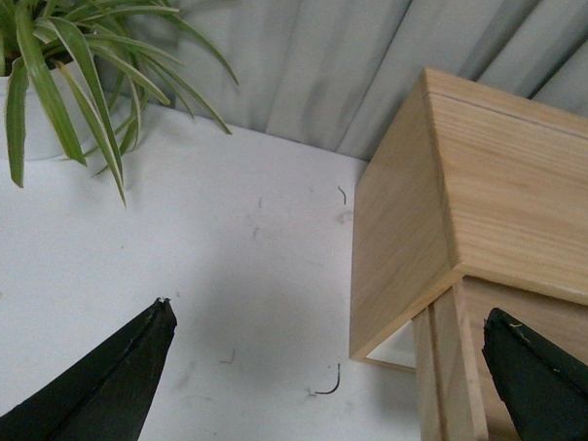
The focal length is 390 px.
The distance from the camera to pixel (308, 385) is 39.7 cm.
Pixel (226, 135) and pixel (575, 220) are 45.5 cm apart.
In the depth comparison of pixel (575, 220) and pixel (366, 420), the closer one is pixel (575, 220).
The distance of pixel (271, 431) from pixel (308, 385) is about 5.9 cm.
